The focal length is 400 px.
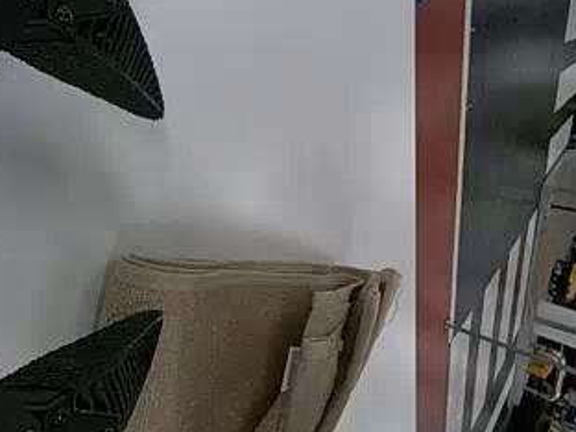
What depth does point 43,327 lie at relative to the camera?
0.681 ft

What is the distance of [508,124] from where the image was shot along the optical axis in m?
3.614

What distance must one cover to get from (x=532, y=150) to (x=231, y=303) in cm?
535.3

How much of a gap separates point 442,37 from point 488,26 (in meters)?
0.786

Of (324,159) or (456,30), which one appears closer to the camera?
(324,159)

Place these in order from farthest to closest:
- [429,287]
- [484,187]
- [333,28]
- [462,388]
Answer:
[462,388]
[484,187]
[429,287]
[333,28]

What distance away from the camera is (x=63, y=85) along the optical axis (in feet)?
0.634

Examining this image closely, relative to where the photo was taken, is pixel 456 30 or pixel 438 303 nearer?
pixel 456 30

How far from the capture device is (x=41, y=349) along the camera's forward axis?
0.210m

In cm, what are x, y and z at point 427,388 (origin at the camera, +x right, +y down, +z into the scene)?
(117.9, 146.0, 328.6)

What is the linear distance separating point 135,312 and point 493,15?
3.441 meters

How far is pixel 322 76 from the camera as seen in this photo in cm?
32.4

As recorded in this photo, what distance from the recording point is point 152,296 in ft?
0.817

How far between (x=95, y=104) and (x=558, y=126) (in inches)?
272.23

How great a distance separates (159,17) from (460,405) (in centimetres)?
474.8

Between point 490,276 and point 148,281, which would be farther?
point 490,276

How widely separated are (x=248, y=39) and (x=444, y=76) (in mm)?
2515

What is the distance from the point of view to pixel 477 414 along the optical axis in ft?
15.524

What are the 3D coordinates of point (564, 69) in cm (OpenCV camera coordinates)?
(384.2, -204.9, 522.3)

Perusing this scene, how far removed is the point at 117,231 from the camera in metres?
0.226

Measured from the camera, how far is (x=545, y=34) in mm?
4127

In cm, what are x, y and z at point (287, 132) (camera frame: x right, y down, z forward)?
(0.0, -6.4, 30.7)

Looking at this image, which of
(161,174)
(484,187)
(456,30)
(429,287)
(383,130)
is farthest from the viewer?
(484,187)
